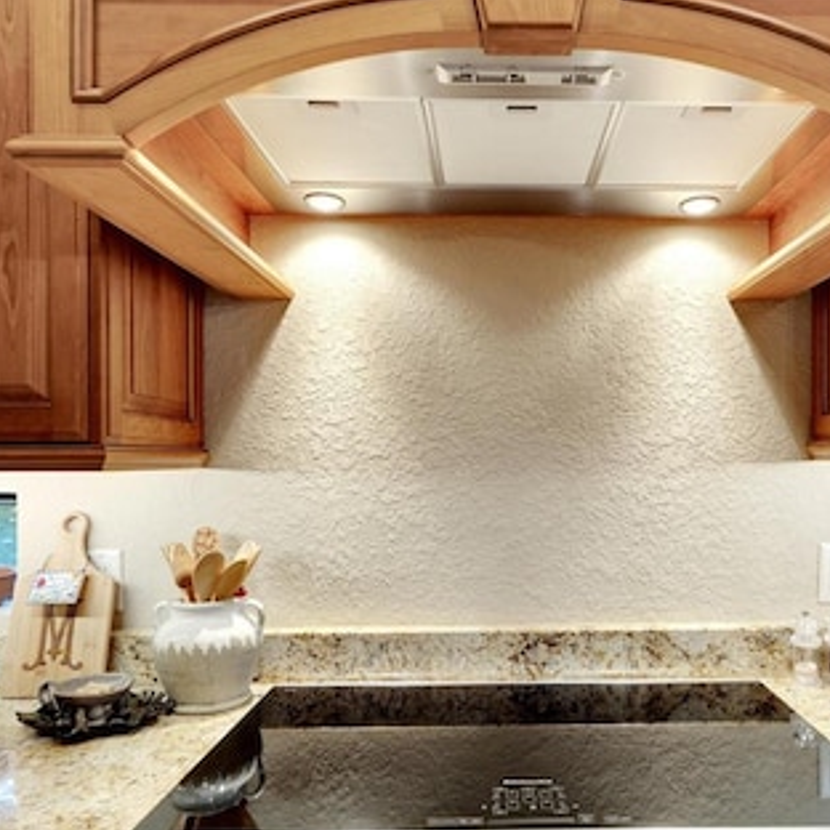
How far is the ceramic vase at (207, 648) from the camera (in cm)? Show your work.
Opposite edges: (208, 601), (207, 714)
Real size across the line of sight ≈ 19.9 cm
Size in the image = √((208 - 207)² + (714 - 601)²) = 113 px
Focal length ≈ 760 px
Depth = focal length × real size / size in the image = 760 × 19.9 / 113 = 133.8 cm
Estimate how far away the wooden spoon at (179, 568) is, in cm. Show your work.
Opposite edges: (172, 542), (192, 601)
Real size across the line of sight ≈ 11.2 cm
Size in the image = √((192 - 172)² + (601 - 542)²) = 62 px
Depth = focal length × real size / size in the image = 760 × 11.2 / 62 = 137.3 cm
